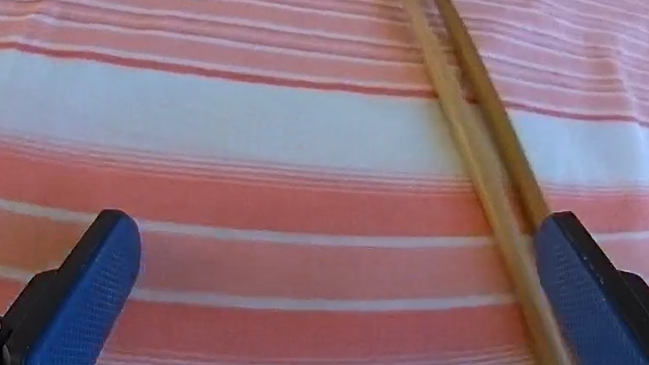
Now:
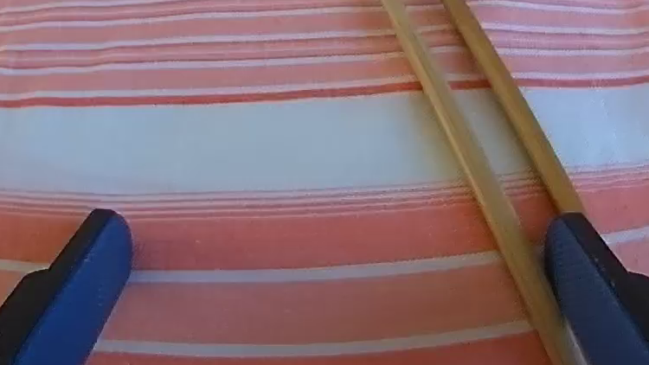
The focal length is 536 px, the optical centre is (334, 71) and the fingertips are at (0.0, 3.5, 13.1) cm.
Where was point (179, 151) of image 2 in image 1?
[226, 122]
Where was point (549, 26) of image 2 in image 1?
[530, 61]
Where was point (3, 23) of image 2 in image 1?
out of view
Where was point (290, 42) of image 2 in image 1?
[323, 39]
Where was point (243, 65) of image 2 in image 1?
[283, 52]
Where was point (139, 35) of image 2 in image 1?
[186, 7]
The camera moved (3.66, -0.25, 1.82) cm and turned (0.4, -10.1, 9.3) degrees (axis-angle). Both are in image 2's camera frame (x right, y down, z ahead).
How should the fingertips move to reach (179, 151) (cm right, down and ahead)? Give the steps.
In image 1: (226, 122)
Lens distortion: small
Without the rotation = (226, 122) rotated by (-0.4, 10.1, -9.3) degrees = (331, 134)
Shift in x = 331 - 179 = 152 px
Pixels from centre = 331 - 334 = -3 px
Depth = (focal length × move right - pixels from centre × move ahead) / shift = (536 × 3.66 - (-3) × 1.82) / 152 = (1961.76 - (-5.46)) / 152 = 1967.22 / 152 = 12.9 cm
Right of the camera ≈ -3.9 cm
Down from the camera ≈ 2.0 cm
From the fingertips = (right, down, depth) - fingertips = (-3.9, 2.0, 12.9) - (0.0, 3.5, 13.1) = (-3.9, -1.5, -0.2) cm
Between the fingers? maybe
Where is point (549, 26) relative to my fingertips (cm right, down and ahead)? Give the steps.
In image 1: (530, 61)
Lens distortion: large, but it has little effect on this depth
Without the rotation = (530, 61) rotated by (-0.4, 10.1, -9.3) degrees = (641, 22)
Shift in x = 641 - 549 = 92 px
Pixels from centre = 641 - 334 = 307 px
Depth = (focal length × move right - pixels from centre × move ahead) / shift = (536 × 3.66 - 307 × 1.82) / 92 = (1961.76 - 558.74) / 92 = 1403.02 / 92 = 15.3 cm
Right of the camera ≈ 6.5 cm
Down from the camera ≈ -1.4 cm
From the fingertips = (right, down, depth) - fingertips = (6.5, -1.4, 15.3) - (0.0, 3.5, 13.1) = (6.5, -4.9, 2.2) cm
Between the fingers? no
